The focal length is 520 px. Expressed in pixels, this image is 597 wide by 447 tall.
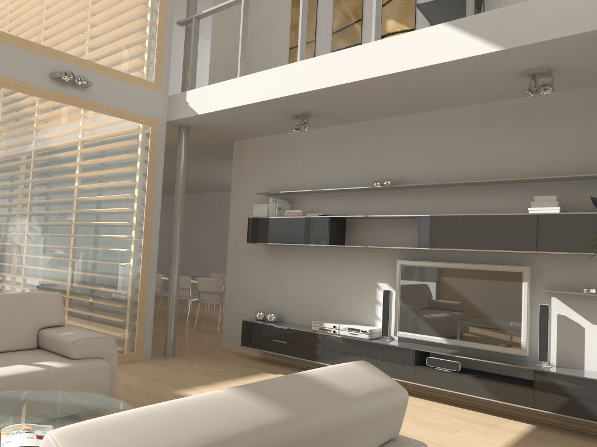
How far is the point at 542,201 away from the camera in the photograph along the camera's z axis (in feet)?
13.4

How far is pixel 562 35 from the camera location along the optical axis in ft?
10.7

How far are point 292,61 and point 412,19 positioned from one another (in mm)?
1587

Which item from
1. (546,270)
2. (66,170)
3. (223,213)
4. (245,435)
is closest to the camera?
(245,435)

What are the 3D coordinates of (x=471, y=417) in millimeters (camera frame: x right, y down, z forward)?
(1395, 1569, 4173)

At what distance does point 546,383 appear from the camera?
390 cm

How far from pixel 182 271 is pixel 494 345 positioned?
10.1m

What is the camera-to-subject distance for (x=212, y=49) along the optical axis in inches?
286

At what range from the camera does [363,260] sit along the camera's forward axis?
5.38 m

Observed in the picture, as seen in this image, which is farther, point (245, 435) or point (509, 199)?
point (509, 199)

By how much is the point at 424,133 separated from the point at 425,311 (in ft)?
5.64

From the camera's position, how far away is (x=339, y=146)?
5.70m

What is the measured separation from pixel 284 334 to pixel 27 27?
12.8ft

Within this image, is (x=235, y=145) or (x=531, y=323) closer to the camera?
(x=531, y=323)

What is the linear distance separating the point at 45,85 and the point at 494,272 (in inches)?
175

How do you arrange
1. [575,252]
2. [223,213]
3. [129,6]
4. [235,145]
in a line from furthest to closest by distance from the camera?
[223,213] → [235,145] → [129,6] → [575,252]

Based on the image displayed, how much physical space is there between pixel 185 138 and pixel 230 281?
6.24 feet

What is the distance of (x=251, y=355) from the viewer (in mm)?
6242

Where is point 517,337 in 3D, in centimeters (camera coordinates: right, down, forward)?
(180, 94, 426)

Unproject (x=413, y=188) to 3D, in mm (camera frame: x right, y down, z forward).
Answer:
(1120, -345, 5054)

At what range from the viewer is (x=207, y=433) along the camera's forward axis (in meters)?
1.23

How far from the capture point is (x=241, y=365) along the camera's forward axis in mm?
5697

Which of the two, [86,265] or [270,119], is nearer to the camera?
[86,265]
